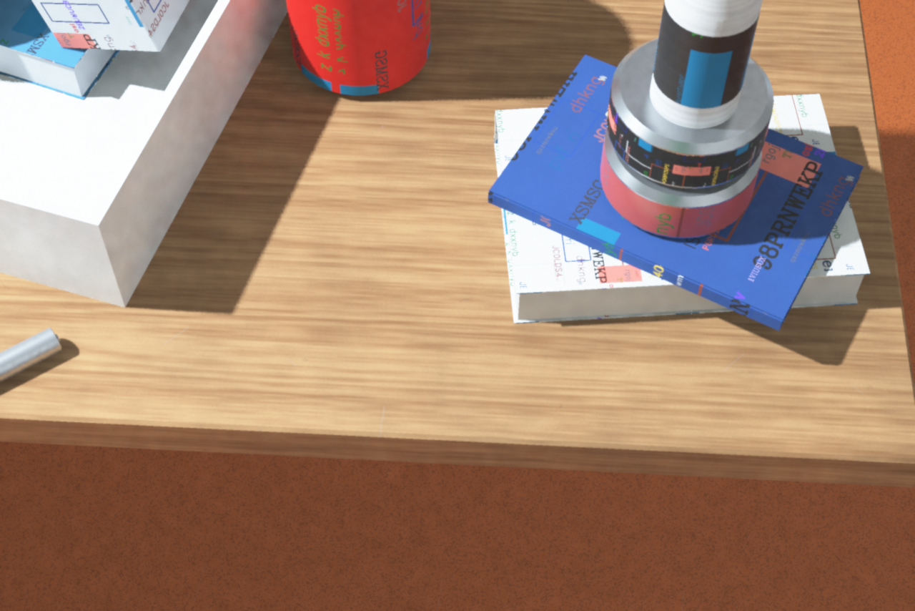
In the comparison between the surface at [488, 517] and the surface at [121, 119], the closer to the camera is the surface at [121, 119].
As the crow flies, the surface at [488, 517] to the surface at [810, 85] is 65.1 cm.
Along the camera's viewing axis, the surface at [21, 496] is 144.1 cm out.
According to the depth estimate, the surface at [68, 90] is 89.9 cm from the camera.
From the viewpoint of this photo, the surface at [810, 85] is 91.1 cm away.
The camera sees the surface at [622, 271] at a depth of 79.4 cm.
